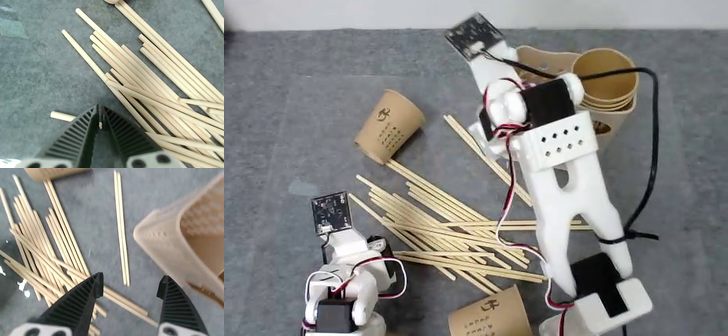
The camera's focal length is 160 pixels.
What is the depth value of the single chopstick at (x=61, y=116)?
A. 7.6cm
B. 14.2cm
B
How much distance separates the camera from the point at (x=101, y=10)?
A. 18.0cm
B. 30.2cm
A
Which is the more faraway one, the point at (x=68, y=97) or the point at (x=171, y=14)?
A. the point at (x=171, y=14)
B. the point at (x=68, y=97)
A
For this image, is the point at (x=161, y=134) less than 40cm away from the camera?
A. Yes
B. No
A
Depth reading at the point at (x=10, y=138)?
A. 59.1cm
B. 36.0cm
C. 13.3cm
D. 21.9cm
C
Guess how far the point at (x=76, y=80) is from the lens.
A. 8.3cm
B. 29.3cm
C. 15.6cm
C
